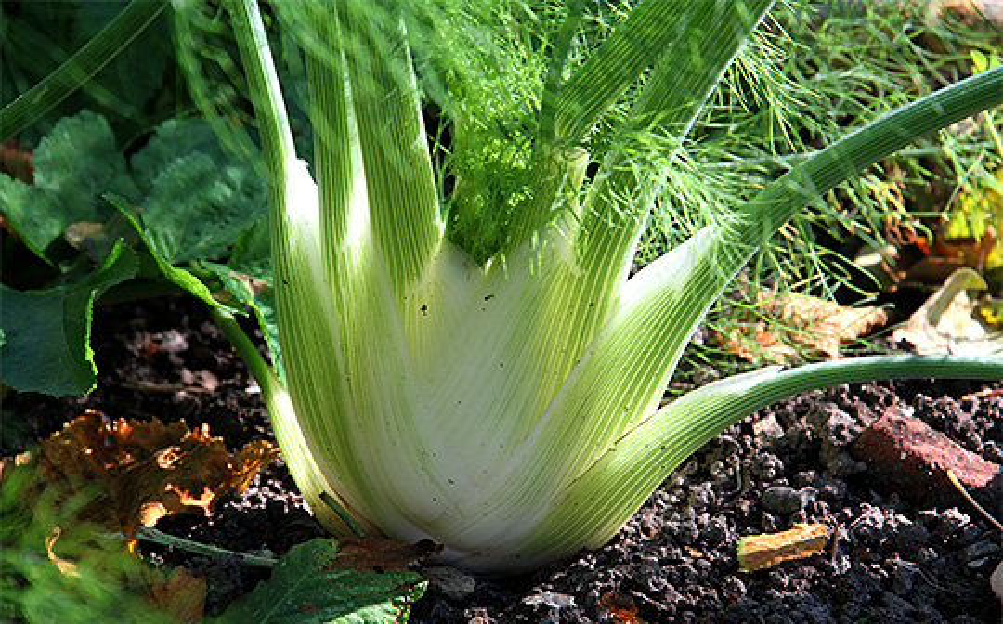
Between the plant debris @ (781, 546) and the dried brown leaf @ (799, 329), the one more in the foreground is the plant debris.
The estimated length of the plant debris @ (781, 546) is 24 millimetres.
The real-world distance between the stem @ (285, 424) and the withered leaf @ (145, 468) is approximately 43 millimetres.
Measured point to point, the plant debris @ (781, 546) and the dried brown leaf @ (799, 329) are 103 millimetres apart.
